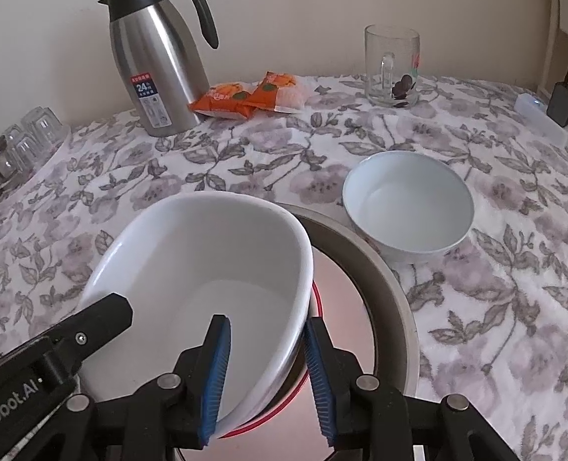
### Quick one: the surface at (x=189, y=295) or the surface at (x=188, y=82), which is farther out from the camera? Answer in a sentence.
Measured from the camera, the farther of the surface at (x=188, y=82) and the surface at (x=189, y=295) is the surface at (x=188, y=82).

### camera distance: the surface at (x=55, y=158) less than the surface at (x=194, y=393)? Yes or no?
No.

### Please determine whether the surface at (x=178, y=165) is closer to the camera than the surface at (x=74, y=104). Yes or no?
Yes.

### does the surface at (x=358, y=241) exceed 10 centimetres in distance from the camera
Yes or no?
Yes.

